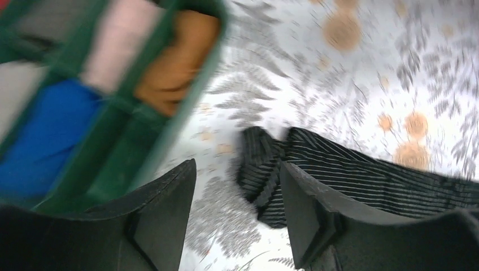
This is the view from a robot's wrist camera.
Should someone behind the camera, looking the same way, grab the pinstriped fabric at x=408, y=192 with their left or right hand if they want to reach across their body?
left

If someone blew on the cloth at x=129, y=21 from the side facing away from the middle of the photo, which way would it drift in the image, right or left?
right

